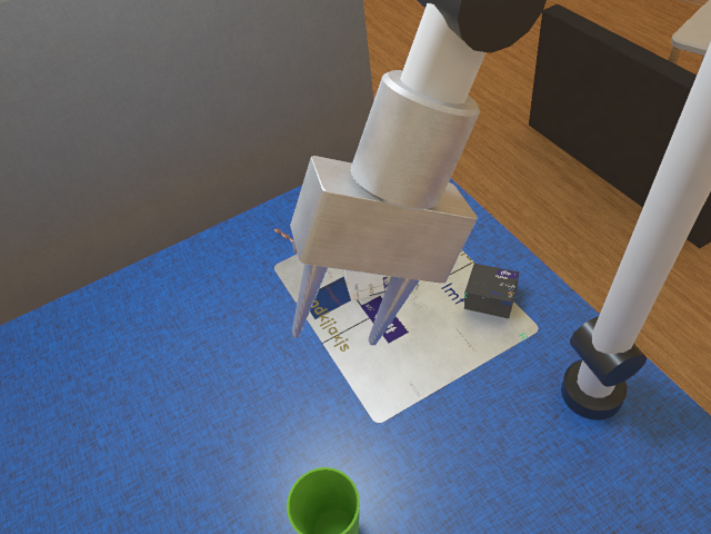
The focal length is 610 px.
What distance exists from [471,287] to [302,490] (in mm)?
407

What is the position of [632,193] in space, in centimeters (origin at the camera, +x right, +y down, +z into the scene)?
(97.8, -26.1, 219.6)

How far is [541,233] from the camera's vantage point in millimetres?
2168

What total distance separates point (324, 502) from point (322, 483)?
1.84 inches

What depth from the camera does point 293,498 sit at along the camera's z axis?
28.64 inches

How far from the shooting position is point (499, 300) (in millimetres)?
942

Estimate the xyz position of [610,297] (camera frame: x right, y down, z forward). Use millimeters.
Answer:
(289, 35, 705)

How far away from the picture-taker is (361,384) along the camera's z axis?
0.92 meters

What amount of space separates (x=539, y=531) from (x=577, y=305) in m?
0.36

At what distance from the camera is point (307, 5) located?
115.5 centimetres

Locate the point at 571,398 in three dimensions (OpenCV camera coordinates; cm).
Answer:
(29.3, 17.9, 84.2)

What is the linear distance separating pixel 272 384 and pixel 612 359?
48.4 centimetres

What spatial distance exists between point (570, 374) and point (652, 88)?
1.41m

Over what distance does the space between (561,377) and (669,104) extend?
4.437ft

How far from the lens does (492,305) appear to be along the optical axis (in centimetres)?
95.6

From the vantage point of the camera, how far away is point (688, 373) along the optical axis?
1768 mm

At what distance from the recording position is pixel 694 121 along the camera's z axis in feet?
1.70

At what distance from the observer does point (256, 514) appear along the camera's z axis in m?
0.81
